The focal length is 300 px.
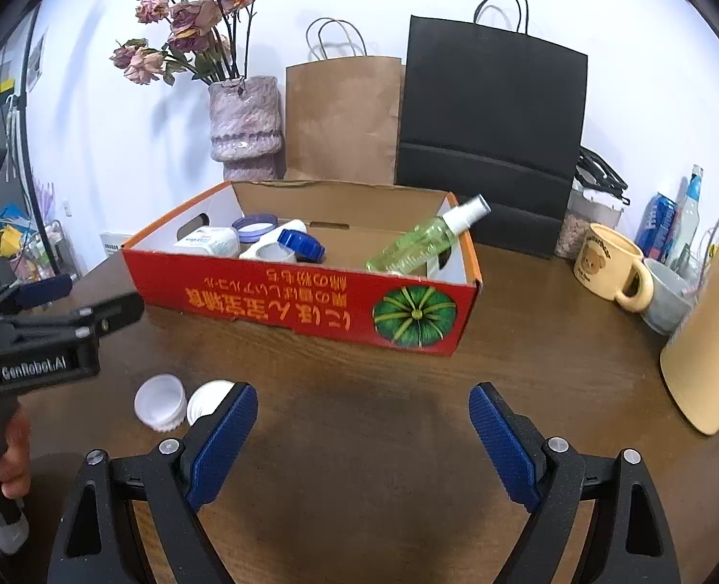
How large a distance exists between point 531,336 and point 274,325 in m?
0.233

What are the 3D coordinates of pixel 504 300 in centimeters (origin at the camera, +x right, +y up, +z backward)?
(15.3, -0.8, -28.5)

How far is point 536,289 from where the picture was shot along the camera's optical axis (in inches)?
12.05

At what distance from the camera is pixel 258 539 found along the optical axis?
0.107 metres

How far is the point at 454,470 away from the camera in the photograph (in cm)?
14.5

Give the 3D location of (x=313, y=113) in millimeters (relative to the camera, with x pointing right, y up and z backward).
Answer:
(-75, 290, -414)

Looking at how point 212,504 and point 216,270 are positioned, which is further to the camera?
point 216,270

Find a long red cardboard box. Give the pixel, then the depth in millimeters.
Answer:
(320,307), 212 millimeters

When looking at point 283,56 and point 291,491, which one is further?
point 283,56

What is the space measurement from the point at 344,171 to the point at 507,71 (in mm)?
290

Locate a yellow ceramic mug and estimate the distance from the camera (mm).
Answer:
(609, 264), 276 mm

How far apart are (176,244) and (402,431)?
28.8cm

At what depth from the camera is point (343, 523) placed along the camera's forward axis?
0.119 metres

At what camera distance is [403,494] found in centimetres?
13.4

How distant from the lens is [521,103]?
0.280 metres

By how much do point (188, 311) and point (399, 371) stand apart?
0.656 ft

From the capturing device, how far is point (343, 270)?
18.9 centimetres

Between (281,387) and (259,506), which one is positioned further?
(281,387)

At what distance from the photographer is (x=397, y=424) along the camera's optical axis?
17.3 cm
